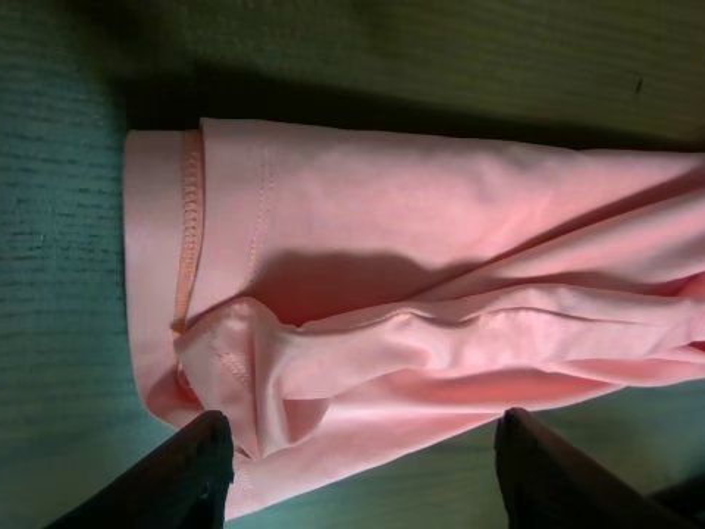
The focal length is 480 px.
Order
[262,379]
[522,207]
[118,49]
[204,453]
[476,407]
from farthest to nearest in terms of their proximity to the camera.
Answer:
[476,407], [522,207], [262,379], [118,49], [204,453]

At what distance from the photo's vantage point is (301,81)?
150mm

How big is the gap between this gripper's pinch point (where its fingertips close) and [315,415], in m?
0.09

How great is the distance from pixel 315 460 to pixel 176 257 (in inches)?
5.12

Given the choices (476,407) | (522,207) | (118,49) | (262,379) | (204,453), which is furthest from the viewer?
(476,407)

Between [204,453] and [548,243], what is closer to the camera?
[204,453]

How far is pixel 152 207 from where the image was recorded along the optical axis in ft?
0.42

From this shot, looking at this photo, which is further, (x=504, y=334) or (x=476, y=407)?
(x=476, y=407)

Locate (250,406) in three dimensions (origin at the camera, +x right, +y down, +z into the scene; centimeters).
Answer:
(-3.5, 4.9, 16.6)

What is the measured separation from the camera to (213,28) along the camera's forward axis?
0.14 metres

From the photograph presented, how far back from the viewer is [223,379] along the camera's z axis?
0.16 metres

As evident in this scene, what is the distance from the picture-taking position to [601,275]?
207mm

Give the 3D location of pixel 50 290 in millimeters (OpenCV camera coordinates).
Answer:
(-97, 8, 156)

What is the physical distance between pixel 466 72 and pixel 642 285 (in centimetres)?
13.1

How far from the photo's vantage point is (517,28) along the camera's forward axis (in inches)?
6.55

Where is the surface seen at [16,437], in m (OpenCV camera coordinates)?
(-0.123, 0.064, 0.177)

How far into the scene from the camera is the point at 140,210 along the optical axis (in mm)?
126

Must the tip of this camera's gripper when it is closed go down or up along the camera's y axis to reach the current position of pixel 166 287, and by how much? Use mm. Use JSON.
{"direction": "up", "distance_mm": 27}

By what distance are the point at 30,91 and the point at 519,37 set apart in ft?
0.51

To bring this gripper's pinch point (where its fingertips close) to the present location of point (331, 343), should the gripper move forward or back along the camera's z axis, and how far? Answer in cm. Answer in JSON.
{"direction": "forward", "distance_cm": 5.9}

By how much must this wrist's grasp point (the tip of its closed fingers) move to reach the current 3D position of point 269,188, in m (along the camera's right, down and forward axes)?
(-0.025, -0.055, 0.042)

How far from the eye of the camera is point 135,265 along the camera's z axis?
137 mm

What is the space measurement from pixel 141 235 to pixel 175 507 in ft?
0.26

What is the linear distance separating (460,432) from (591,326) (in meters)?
0.09

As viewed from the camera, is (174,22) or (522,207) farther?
(522,207)

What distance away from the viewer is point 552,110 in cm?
18.8

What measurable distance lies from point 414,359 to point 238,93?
11.2 centimetres
